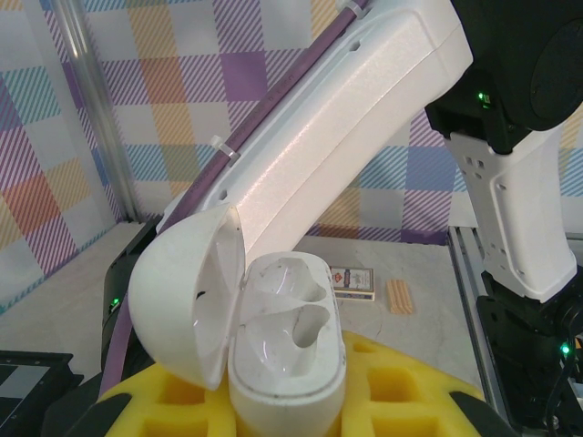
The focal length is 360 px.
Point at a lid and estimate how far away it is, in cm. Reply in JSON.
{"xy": [187, 275], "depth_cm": 5.8}
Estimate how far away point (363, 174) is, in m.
0.708
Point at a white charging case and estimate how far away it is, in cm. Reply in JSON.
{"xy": [203, 314], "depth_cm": 6.2}
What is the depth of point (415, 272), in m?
0.592
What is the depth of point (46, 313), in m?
0.568
